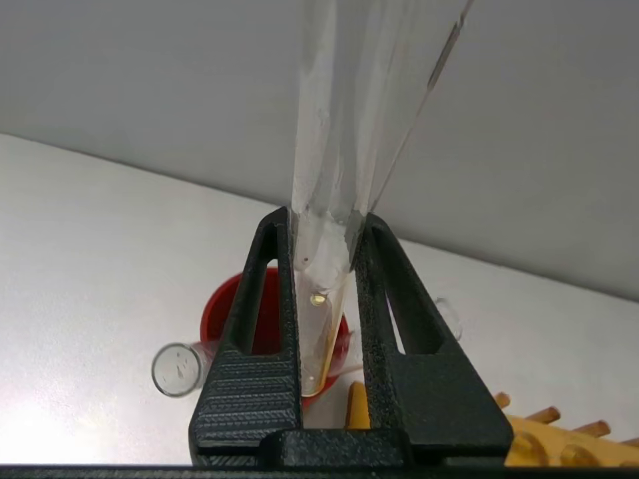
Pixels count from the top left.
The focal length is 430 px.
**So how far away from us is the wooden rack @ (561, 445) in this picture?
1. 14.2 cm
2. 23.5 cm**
2

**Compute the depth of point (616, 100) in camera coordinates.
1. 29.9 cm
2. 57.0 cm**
1

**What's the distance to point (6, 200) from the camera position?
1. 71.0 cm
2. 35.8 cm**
2

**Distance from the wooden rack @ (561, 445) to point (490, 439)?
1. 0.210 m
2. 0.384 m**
1

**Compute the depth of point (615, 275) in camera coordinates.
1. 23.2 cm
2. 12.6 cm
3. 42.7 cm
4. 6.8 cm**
3

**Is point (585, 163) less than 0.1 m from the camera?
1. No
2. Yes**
1

